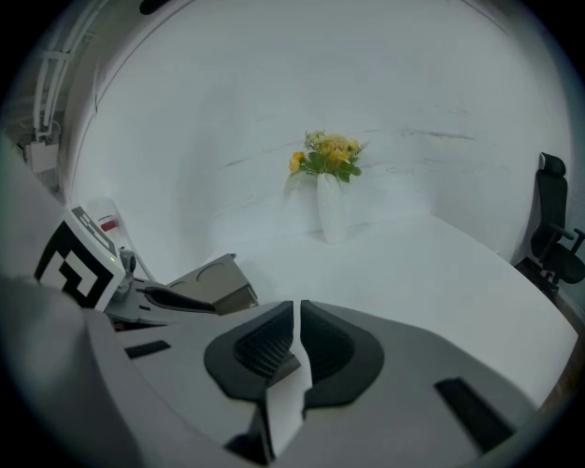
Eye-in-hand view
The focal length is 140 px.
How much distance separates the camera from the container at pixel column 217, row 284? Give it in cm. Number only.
27.3
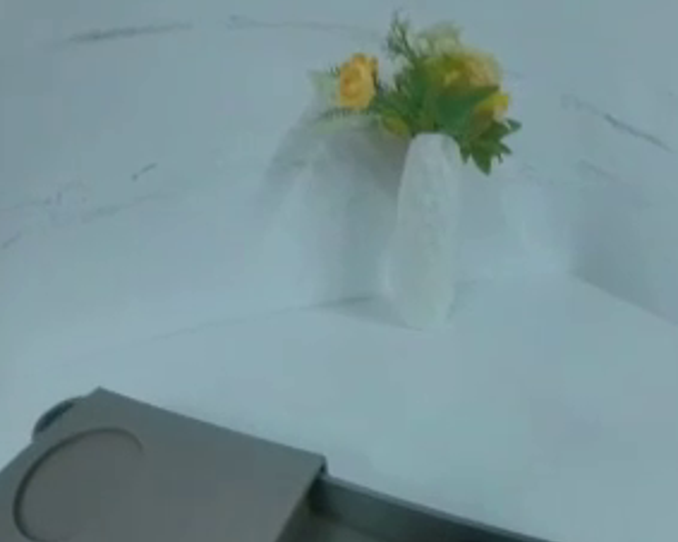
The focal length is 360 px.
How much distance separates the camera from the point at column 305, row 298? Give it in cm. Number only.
46.7
